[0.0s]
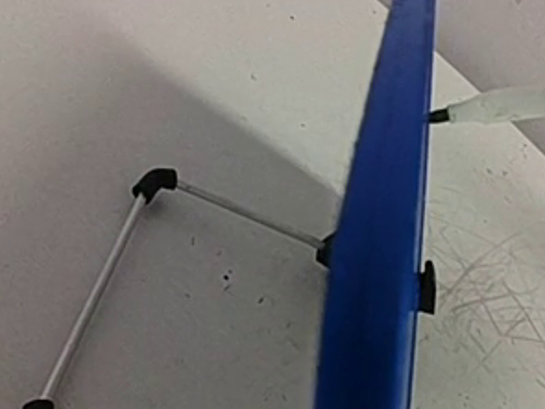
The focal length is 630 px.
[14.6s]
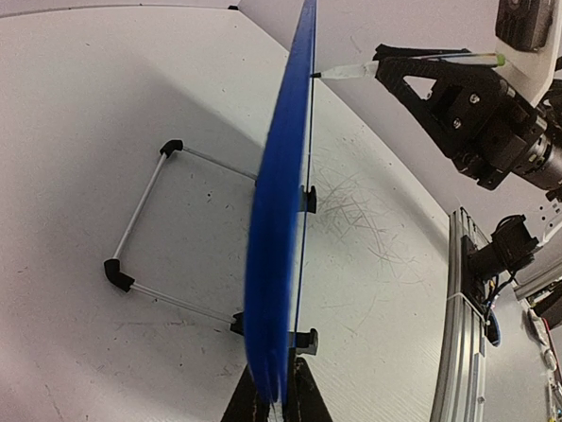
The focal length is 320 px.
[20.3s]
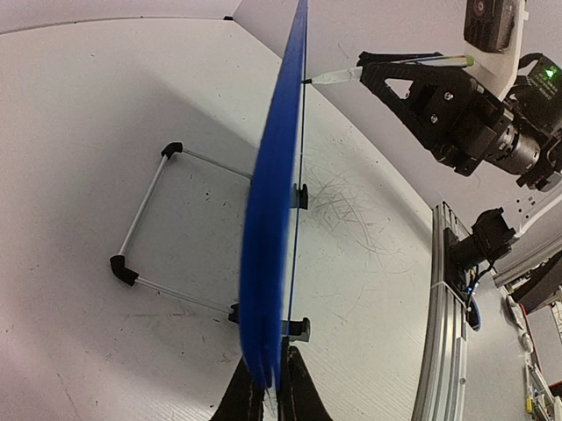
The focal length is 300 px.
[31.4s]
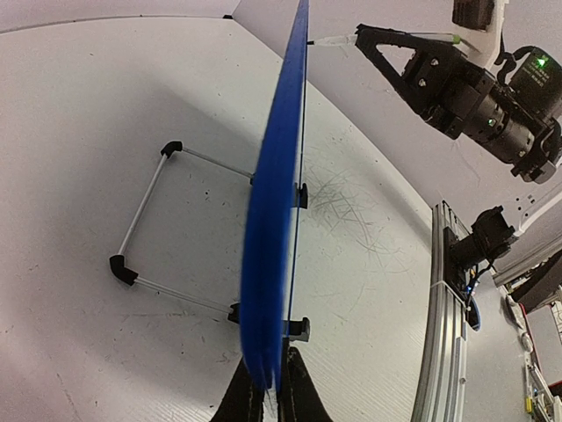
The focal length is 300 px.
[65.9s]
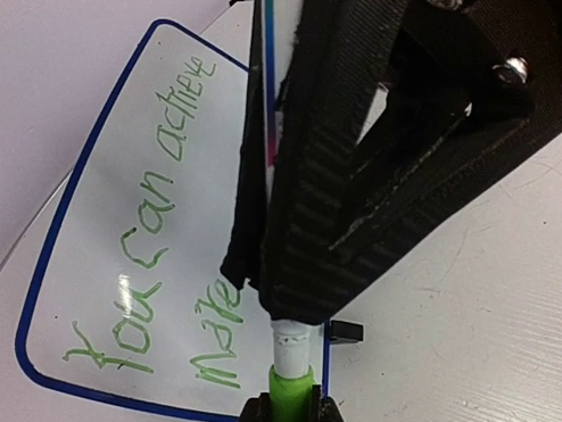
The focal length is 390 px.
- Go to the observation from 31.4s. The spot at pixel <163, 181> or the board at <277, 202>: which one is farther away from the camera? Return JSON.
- {"estimate": "spot at pixel <163, 181>"}
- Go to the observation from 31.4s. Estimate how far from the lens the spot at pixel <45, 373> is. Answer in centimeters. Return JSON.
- {"estimate_cm": 12.9}
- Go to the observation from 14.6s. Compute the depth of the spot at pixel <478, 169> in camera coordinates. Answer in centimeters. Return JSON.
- {"estimate_cm": 18.5}
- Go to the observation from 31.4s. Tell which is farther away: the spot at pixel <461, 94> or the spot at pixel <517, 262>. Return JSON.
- {"estimate": "spot at pixel <517, 262>"}
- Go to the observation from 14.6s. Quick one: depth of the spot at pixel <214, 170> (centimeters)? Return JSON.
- {"estimate_cm": 32.0}
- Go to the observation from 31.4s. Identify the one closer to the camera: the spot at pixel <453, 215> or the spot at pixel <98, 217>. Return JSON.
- {"estimate": "spot at pixel <98, 217>"}
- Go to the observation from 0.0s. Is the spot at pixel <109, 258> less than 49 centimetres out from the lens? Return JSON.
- {"estimate": true}
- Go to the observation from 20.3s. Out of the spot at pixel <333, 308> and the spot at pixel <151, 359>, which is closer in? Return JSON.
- {"estimate": "spot at pixel <151, 359>"}
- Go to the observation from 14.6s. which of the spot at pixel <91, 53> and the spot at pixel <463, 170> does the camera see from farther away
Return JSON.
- {"estimate": "spot at pixel <91, 53>"}
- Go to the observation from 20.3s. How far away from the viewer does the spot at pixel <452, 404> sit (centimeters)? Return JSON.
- {"estimate_cm": 29.6}
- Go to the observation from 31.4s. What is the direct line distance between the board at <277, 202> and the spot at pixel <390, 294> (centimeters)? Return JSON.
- {"estimate_cm": 38.0}
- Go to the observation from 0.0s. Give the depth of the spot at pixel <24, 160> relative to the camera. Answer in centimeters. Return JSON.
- {"estimate_cm": 29.3}
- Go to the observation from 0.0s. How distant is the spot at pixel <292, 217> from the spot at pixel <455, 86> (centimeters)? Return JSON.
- {"estimate_cm": 38.5}
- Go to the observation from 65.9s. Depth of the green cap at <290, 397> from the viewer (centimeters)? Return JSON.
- {"estimate_cm": 8.5}
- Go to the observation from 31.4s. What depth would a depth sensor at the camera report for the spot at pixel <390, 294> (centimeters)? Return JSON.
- {"estimate_cm": 37.7}
